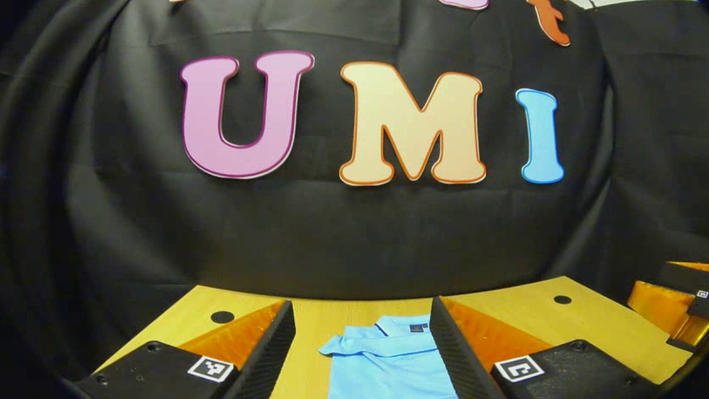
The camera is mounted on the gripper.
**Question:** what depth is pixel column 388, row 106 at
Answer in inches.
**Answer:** roughly 20.8 in

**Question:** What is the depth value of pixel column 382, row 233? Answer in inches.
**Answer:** roughly 22.5 in

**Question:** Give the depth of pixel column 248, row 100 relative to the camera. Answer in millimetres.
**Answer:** roughly 508 mm

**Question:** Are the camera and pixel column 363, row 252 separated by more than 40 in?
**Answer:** nope

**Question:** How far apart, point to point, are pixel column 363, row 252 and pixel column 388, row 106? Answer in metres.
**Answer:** roughly 0.356 m

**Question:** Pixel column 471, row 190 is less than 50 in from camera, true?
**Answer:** yep

